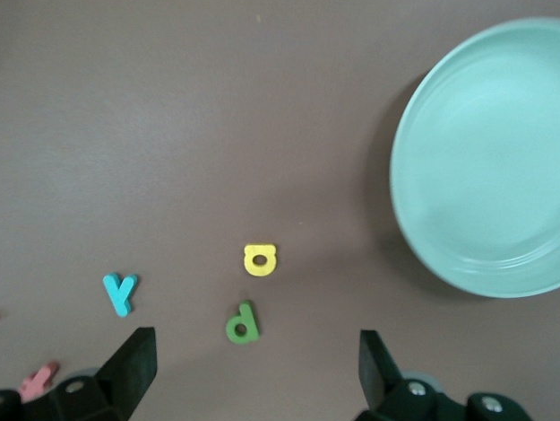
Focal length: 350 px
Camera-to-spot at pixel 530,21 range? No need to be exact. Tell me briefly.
About 259 millimeters from the camera.

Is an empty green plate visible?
yes

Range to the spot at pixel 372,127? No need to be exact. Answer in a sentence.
The camera is 266 millimeters from the spot at pixel 372,127.

